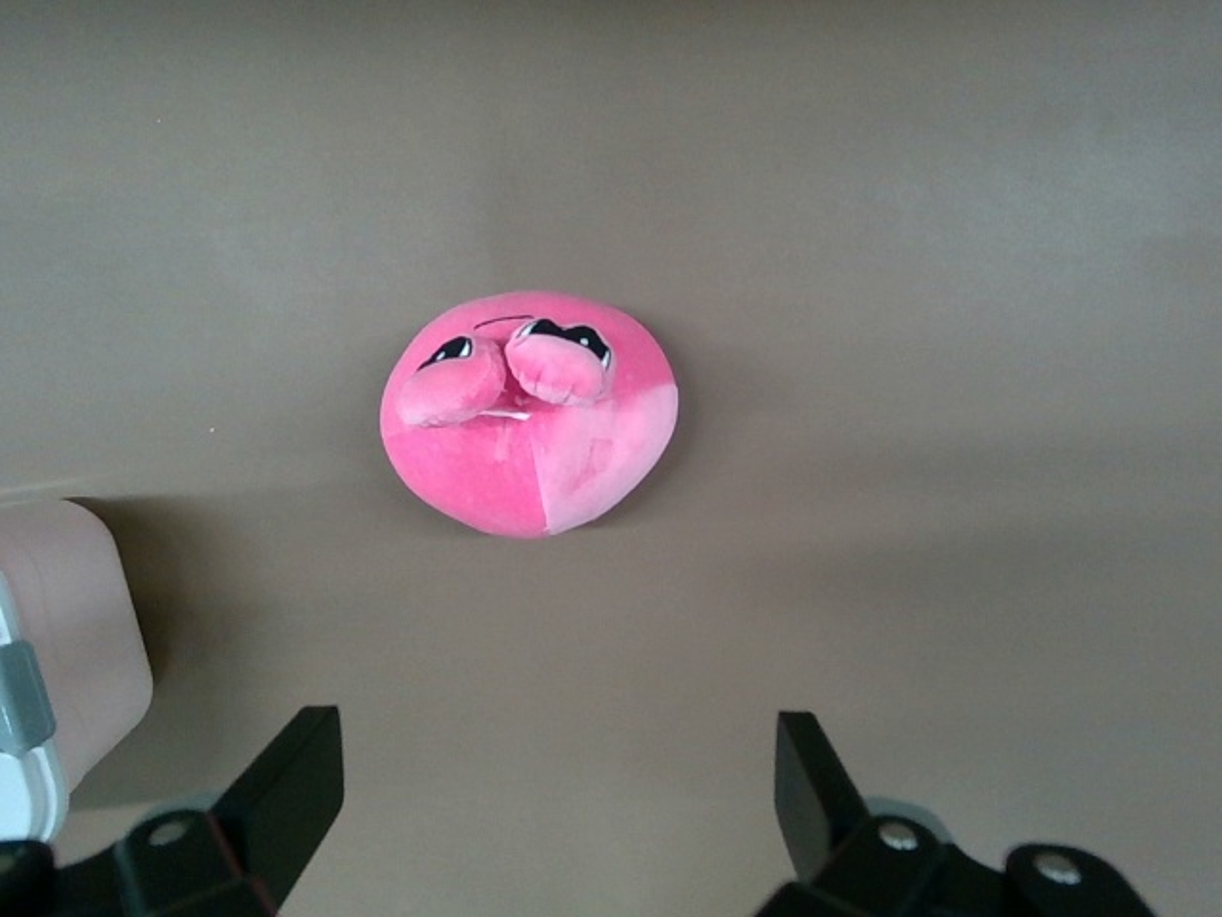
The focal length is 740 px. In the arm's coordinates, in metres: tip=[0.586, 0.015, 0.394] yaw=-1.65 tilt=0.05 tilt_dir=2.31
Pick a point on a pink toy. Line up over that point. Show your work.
Pink toy: at (531, 402)
Spot straight below the gripper: (608, 488)
Offset right in the image ≈ -0.040 m
Offset up in the image ≈ 0.056 m
Image right, in the arm's axes = (cos(yaw), sin(yaw)) = (cos(-1.65), sin(-1.65)) = (-0.079, -0.997)
Image up, in the arm's axes = (-sin(yaw), cos(yaw)) = (0.997, -0.079)
Move = offset right × image right + offset up × image up = -0.040 × (-0.079, -0.997) + 0.056 × (0.997, -0.079) = (0.059, 0.035) m
Target = tip + move = (0.586, 0.015) + (0.059, 0.035) = (0.645, 0.050) m
Distance to move = √(0.059² + 0.035²) = 0.069 m
Lined up before moving (within 0.02 m)? 0.069 ≥ 0.02, so no
